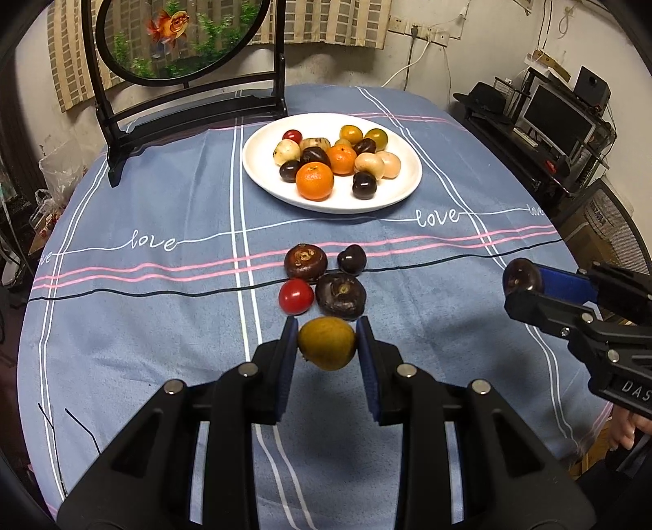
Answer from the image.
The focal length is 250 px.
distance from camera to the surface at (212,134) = 15.6 in
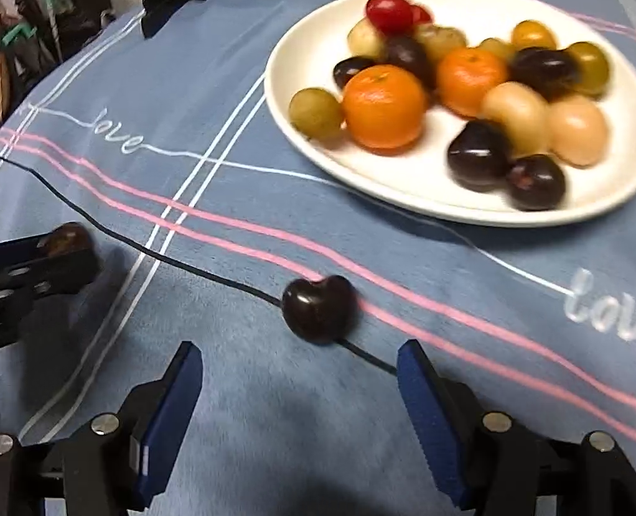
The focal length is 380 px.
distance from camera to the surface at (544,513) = 4.1 in
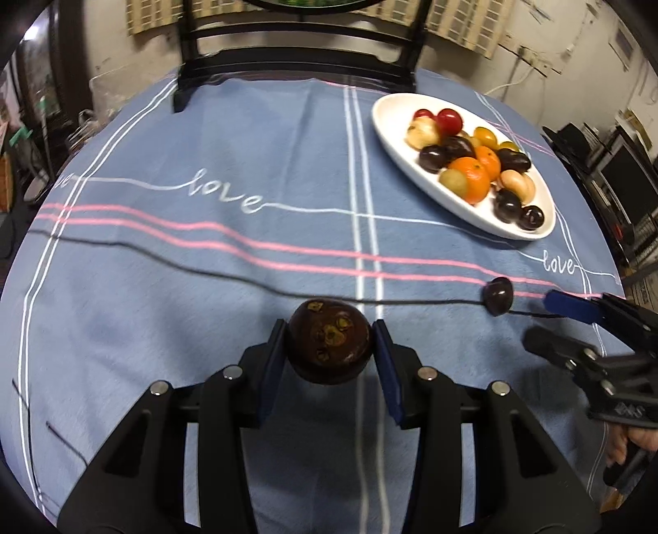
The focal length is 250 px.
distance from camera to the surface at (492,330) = 6.5 in
